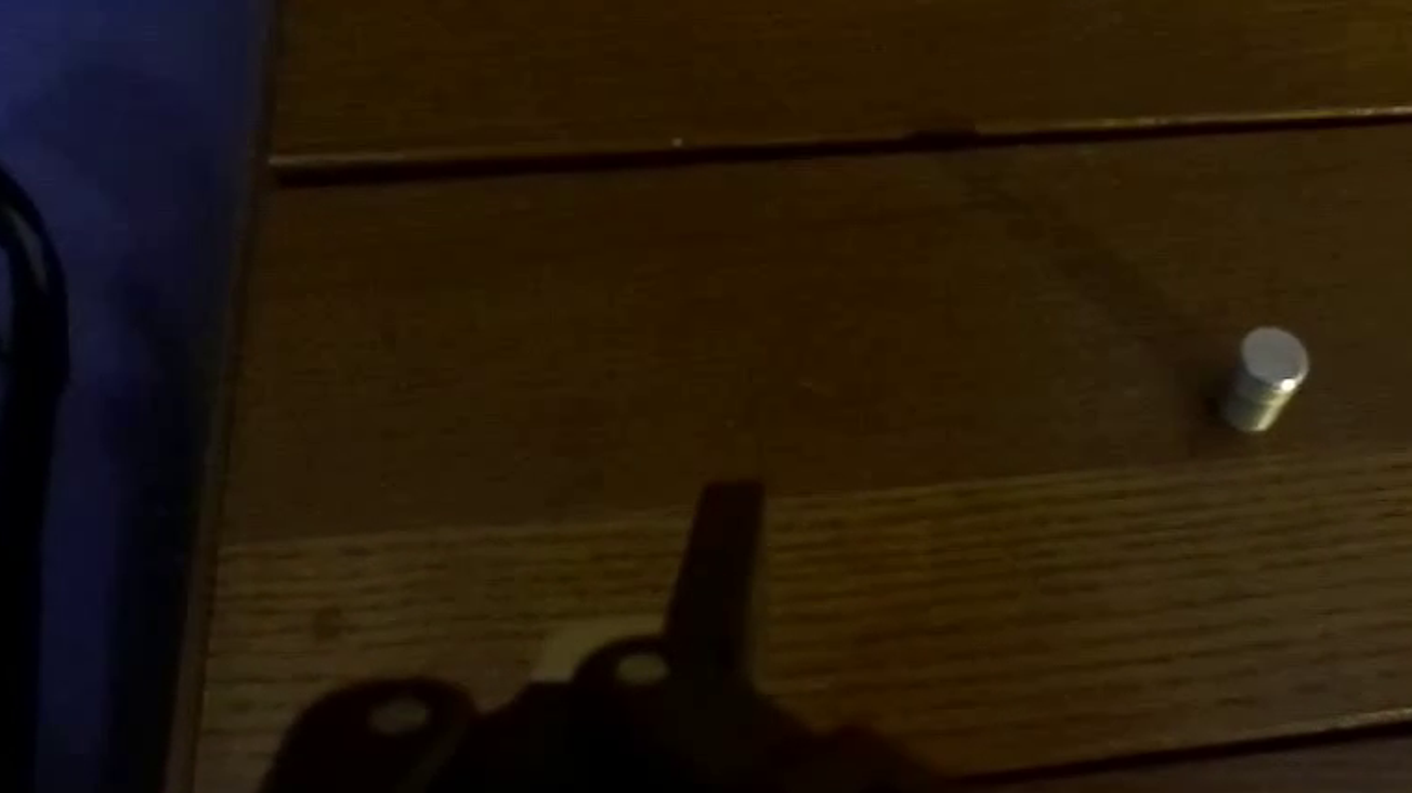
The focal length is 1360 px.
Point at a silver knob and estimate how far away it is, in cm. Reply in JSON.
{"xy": [1264, 381], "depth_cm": 22.5}
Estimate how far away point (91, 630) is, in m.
0.574
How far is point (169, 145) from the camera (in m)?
0.717
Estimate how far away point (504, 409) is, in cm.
22.9
